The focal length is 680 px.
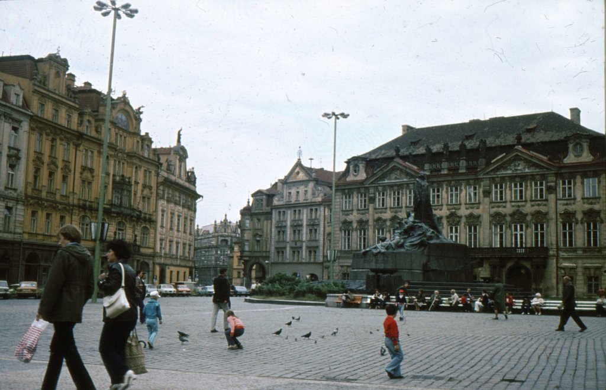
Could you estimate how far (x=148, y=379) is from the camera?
8.94m

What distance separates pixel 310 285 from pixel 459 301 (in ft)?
33.8

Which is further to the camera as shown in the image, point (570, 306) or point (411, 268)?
point (411, 268)

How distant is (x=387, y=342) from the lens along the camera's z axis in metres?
9.94

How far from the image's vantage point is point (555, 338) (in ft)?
53.7

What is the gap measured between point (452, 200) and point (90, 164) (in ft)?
113

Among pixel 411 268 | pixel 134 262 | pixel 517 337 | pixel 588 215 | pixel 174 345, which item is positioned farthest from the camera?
pixel 134 262

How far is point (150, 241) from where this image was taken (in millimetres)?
73812

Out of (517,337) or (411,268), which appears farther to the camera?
(411,268)

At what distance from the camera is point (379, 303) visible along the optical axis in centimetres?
3122

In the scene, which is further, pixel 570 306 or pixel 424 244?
pixel 424 244

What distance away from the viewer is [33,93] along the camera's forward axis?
173ft

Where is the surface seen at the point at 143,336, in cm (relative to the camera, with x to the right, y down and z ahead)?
(-358, 318, 1527)

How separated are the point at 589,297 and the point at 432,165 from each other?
2010cm

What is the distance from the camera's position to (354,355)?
12.4 meters

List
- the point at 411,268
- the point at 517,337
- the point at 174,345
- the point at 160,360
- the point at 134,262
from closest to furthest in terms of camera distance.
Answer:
the point at 160,360 → the point at 174,345 → the point at 517,337 → the point at 411,268 → the point at 134,262

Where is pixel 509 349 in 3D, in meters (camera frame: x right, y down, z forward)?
(4.14, 3.10, 13.64)

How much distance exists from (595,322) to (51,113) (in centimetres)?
4546

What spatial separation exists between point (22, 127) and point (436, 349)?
45.4 m

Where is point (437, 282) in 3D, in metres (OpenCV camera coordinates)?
(6.42, 4.19, 32.53)

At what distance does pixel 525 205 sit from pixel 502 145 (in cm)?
626

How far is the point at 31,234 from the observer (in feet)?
172

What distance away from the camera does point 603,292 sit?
2998cm
